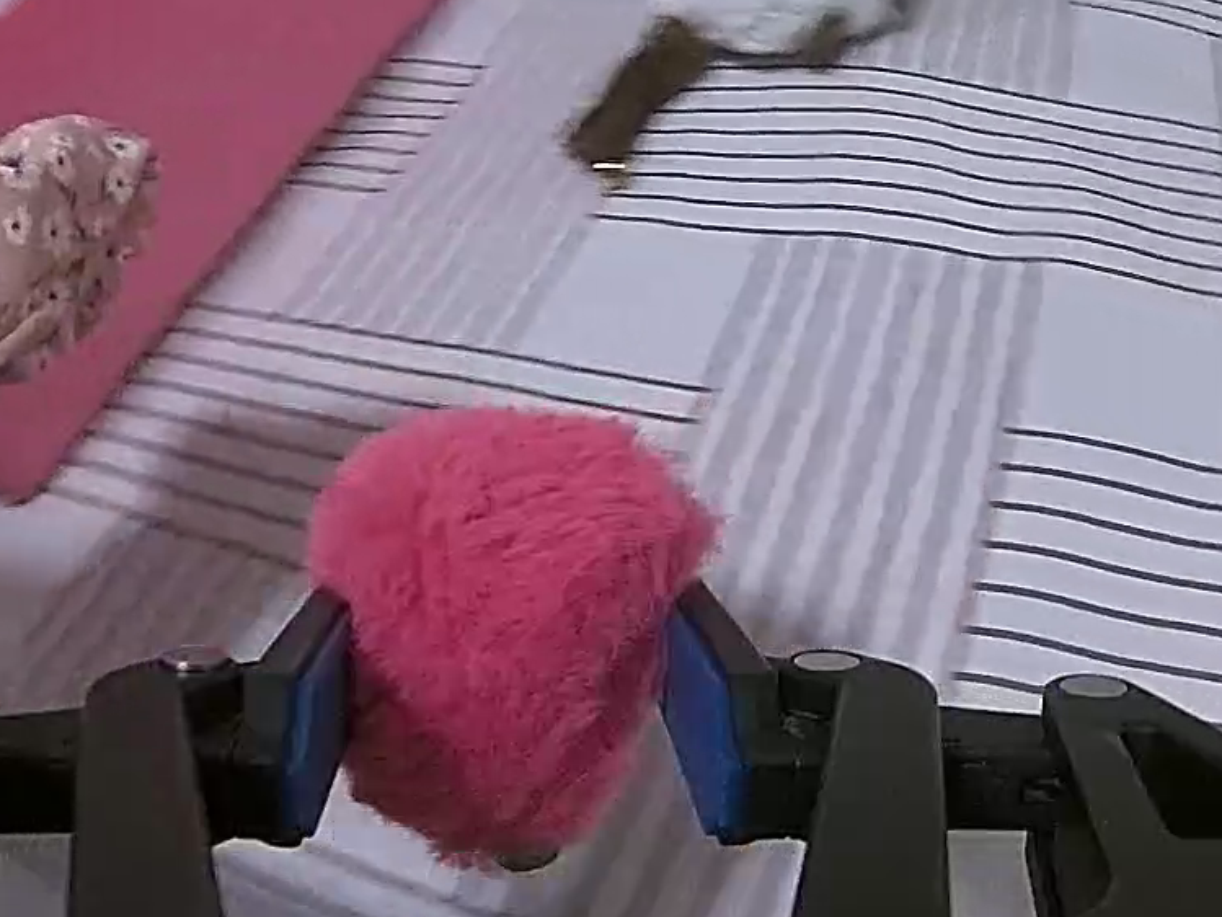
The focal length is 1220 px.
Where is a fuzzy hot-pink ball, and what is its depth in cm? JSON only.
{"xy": [511, 614], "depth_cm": 12.9}
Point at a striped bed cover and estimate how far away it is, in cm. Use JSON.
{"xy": [1090, 353], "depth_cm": 26.3}
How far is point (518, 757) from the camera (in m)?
0.127
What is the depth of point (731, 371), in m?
0.286
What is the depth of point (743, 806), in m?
0.099
